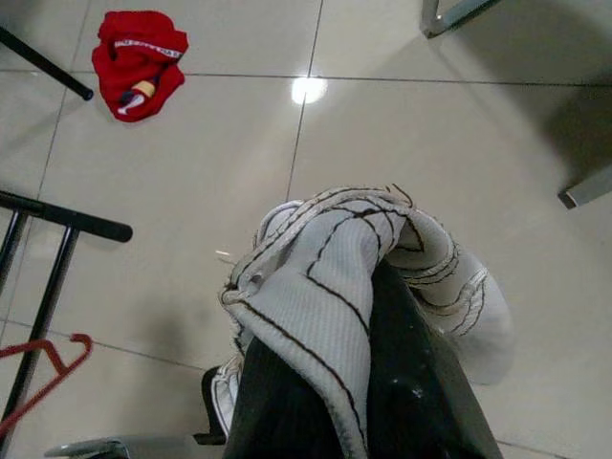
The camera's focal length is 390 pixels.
Based on this photo, what's the distance between point <478, 32> and the grey-white garment at <316, 278>? In inches, please. Digits only. -> 29.2
Can you estimate how far point <523, 102> is from point <567, 184>? In inches, please. Digits only. -> 5.8
Calculate the distance from point <524, 164> to point <419, 241>. In inches, please. Digits only. -> 24.5
Work out how far the grey-white garment at <316, 278> is from the camera's viewpoint. In inches, please. Digits only. -> 2.4
distance from camera to point <524, 164>? In inches, please. Digits only. -> 23.9
From where this photo was taken, how far away is point <567, 184>? In inches, please. Digits only. -> 23.3
